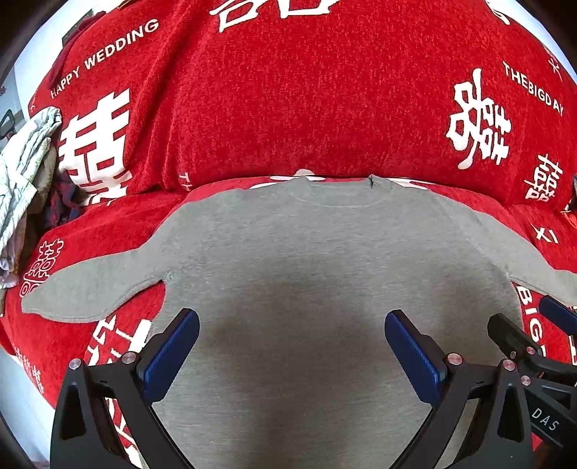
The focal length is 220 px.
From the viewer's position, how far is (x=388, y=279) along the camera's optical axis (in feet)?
0.686

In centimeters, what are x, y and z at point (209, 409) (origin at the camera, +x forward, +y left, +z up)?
(13.6, 6.6, -13.3)

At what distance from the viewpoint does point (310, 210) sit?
11.67 inches

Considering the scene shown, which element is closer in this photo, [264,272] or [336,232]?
[264,272]

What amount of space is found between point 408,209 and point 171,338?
1.033 feet

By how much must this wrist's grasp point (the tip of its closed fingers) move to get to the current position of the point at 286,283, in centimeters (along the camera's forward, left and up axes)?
(8.6, 0.4, -0.2)

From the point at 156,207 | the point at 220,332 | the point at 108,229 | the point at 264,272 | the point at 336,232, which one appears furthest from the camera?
the point at 156,207

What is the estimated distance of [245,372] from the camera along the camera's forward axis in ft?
0.518

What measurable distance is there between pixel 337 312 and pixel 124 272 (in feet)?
0.960

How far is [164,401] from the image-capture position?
13.6cm

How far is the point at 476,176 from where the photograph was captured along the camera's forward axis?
0.313m

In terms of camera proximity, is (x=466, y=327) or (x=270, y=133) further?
(x=270, y=133)

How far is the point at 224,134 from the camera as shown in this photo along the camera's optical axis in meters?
0.327

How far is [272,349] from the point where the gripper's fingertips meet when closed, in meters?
0.067

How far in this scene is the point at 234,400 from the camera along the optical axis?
0.142m

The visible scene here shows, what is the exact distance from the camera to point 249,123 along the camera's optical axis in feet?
1.023

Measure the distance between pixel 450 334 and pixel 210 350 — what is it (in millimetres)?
221

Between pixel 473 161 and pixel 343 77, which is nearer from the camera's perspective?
pixel 343 77

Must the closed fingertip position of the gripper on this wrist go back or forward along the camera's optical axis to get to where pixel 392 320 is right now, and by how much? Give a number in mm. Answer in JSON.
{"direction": "back", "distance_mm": 33}

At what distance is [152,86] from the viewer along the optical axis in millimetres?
269

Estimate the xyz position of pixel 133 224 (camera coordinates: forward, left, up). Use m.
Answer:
(0.342, 0.296, 0.040)

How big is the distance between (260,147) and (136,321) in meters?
0.313

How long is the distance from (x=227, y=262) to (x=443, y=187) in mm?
411

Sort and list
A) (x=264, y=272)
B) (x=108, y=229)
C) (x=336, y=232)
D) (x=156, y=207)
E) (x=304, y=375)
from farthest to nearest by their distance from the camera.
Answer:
(x=156, y=207)
(x=108, y=229)
(x=336, y=232)
(x=264, y=272)
(x=304, y=375)

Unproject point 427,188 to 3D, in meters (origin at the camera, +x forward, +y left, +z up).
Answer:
(0.351, -0.257, 0.107)

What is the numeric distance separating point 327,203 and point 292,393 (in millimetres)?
244

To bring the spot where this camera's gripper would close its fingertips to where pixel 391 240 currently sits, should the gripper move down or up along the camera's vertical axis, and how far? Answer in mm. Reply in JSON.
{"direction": "up", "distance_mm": 42}
